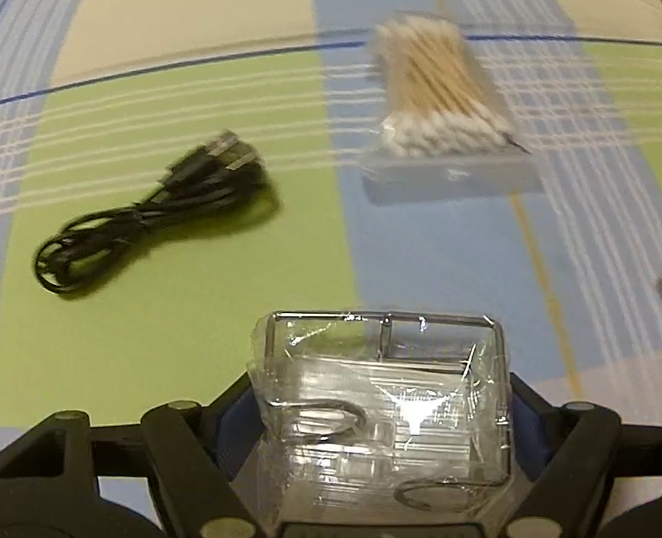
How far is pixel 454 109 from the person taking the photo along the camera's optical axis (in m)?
0.20

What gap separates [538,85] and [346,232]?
0.13 metres

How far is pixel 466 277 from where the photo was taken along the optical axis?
18.8cm

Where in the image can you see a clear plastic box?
(380,370)

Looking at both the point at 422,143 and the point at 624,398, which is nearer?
the point at 624,398

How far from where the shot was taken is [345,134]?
0.22 metres

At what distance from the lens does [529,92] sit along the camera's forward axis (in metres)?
0.23

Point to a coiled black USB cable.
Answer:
[160, 216]

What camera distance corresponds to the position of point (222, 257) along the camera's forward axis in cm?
19.4

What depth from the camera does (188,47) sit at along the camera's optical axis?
247 mm

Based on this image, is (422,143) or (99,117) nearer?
(422,143)

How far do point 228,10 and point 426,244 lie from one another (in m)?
0.17

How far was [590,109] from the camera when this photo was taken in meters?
0.23

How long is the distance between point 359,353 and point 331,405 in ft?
0.06

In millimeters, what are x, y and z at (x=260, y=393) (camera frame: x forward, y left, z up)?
(138, 19, -33)

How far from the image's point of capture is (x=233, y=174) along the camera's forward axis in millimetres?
189

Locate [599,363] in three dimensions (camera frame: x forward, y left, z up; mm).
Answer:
(171, -97, -35)

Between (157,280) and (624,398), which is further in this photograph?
(157,280)
